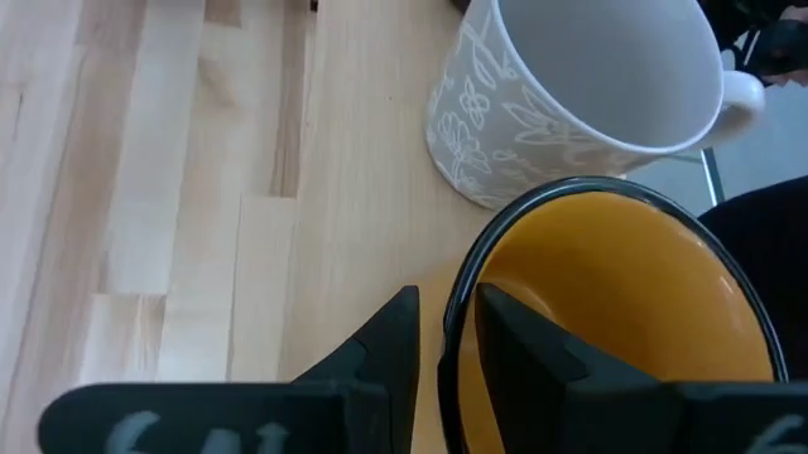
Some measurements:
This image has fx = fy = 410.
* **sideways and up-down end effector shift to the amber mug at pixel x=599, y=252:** Right: 53 millimeters and up: 2 millimeters.
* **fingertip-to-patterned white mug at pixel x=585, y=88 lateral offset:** Right: 73 millimeters.
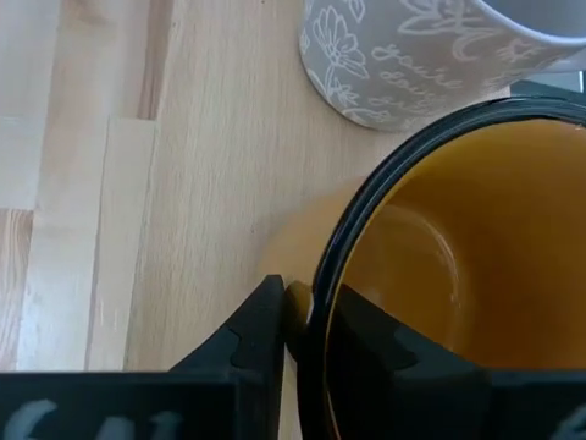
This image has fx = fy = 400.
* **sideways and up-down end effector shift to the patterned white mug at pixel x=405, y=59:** Right: 39 millimeters and up: 62 millimeters.
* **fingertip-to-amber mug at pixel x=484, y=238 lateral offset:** Right: 76 millimeters.
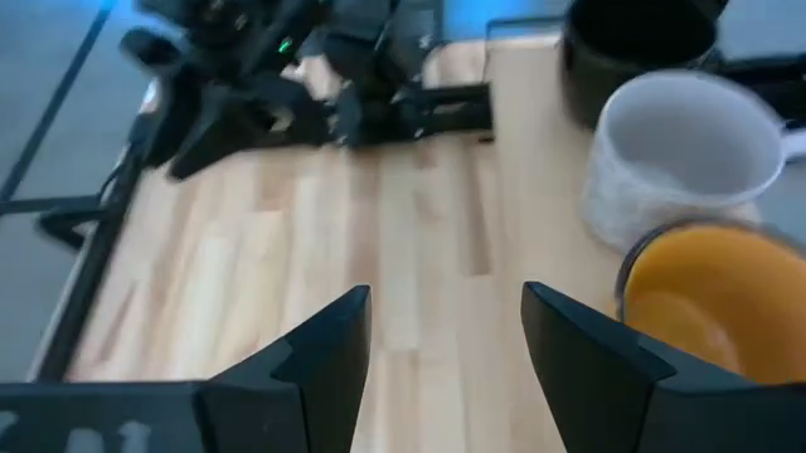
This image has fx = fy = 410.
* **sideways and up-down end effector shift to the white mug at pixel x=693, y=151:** Right: 187 millimeters and up: 12 millimeters.
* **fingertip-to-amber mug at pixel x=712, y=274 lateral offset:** Right: 173 millimeters.
